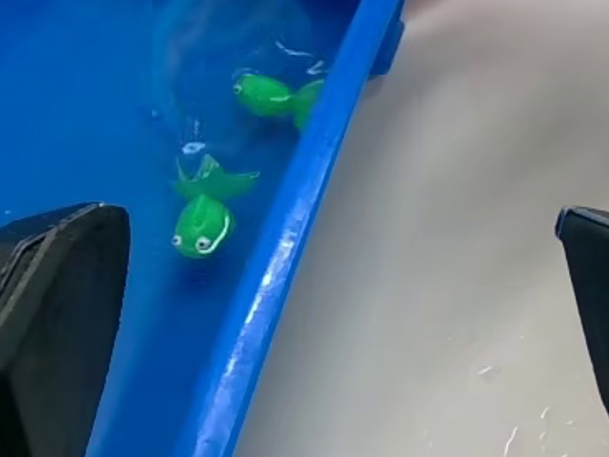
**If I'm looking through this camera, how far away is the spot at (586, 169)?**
From where the picture was taken, the spot at (586, 169) is about 27.6 centimeters away.

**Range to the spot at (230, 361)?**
The camera is separated from the spot at (230, 361) by 12.2 centimeters.

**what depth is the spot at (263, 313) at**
In camera coordinates, the spot at (263, 313) has a depth of 12.9 centimeters.

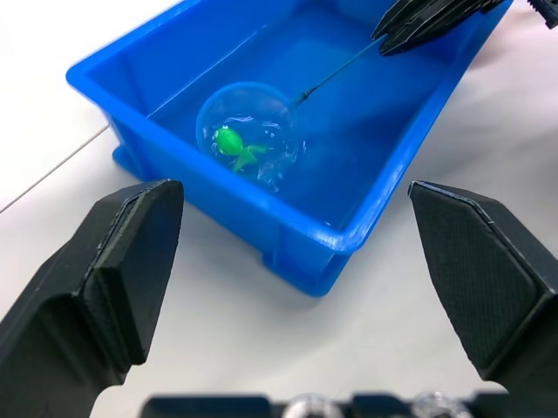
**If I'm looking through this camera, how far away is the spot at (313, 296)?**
From where the picture was taken, the spot at (313, 296) is about 21.2 centimeters away.

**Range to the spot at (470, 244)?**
The camera is separated from the spot at (470, 244) by 7.2 centimeters.

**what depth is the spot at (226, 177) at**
In camera coordinates, the spot at (226, 177) has a depth of 16.5 centimeters.

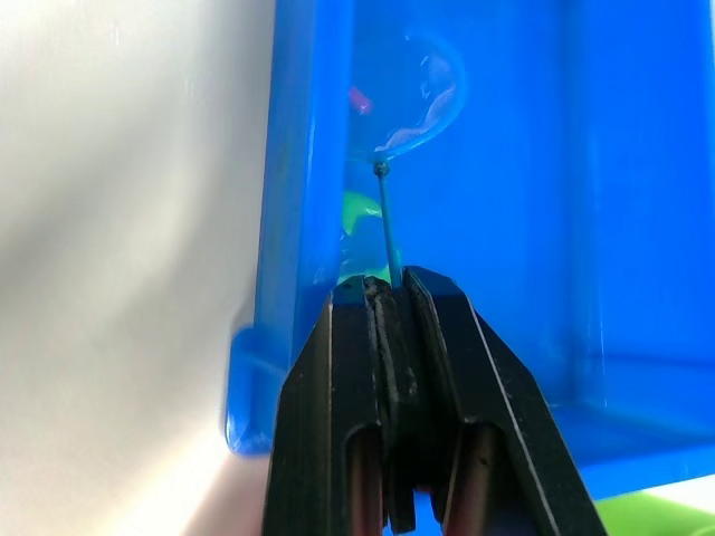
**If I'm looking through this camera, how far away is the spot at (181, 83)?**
From where the picture was taken, the spot at (181, 83) is about 16.2 centimeters away.

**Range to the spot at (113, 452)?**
The camera is separated from the spot at (113, 452) by 13.8 centimeters.

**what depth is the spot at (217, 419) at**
In camera coordinates, the spot at (217, 419) has a depth of 15.4 centimeters.

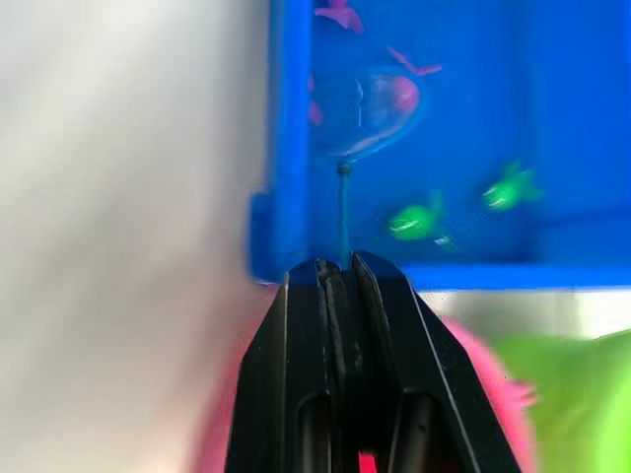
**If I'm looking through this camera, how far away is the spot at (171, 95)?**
From where the picture was taken, the spot at (171, 95) is about 18.0 centimeters away.

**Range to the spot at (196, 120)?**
The camera is separated from the spot at (196, 120) by 18.1 centimeters.

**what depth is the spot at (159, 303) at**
In camera coordinates, the spot at (159, 303) has a depth of 16.6 centimeters.

